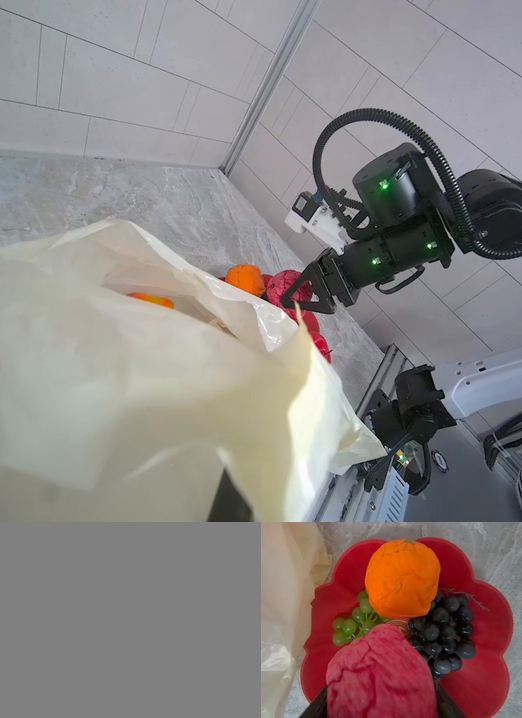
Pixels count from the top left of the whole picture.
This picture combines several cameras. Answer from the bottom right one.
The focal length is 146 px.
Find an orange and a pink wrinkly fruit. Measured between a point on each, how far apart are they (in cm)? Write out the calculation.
Orange: pixel (401, 578), depth ~ 11.7 cm
Pink wrinkly fruit: pixel (381, 679), depth ~ 6.8 cm
Gap across the image ~ 5.4 cm
Depth gap = 11.7 - 6.8 = 4.9 cm
Distance = sqrt(gap across the image**2 + depth gap**2) = sqrt(5.4**2 + 4.9**2) = 7.3 cm
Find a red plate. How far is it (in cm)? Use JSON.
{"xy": [482, 679], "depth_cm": 18.2}
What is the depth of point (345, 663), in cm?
7.4
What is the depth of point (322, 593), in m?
0.17
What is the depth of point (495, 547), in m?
0.20
